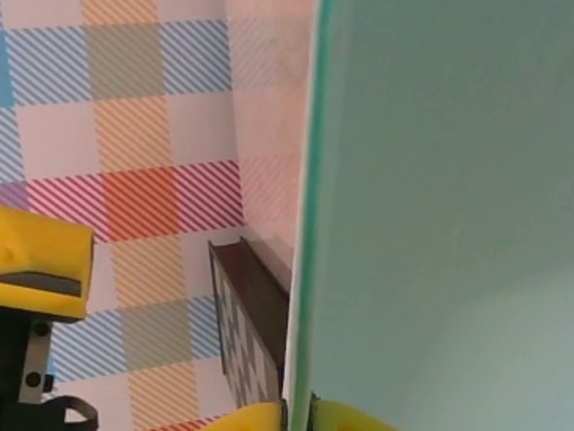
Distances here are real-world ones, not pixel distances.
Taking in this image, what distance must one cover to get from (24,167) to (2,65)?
119 mm

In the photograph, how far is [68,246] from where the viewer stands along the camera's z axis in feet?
0.62

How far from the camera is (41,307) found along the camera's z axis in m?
0.19

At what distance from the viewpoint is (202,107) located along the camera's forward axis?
76.5cm

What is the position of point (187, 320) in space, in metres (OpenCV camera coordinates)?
(-0.129, 0.136, 0.807)

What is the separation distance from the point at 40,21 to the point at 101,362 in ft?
1.39

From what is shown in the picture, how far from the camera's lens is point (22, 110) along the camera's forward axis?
2.341ft

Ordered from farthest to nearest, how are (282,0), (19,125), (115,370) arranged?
(115,370) > (19,125) > (282,0)

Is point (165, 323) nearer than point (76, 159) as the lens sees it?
No

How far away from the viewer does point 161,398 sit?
81.8 centimetres

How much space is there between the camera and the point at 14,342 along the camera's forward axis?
232 millimetres

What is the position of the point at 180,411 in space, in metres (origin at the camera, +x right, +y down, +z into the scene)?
(-0.143, 0.262, 0.828)

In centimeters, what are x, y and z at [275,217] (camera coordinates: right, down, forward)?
(-1.0, 0.2, 57.7)

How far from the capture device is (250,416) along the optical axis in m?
0.08

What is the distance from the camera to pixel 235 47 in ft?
2.19

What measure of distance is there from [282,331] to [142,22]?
435mm

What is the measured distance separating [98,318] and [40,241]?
24.67 inches

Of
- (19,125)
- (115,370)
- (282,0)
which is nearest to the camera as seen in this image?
(282,0)

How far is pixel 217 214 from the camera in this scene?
0.79 metres

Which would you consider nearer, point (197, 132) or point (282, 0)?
point (282, 0)

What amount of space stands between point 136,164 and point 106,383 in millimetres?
285

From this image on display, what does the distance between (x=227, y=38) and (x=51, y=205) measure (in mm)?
294

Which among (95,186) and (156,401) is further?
(156,401)
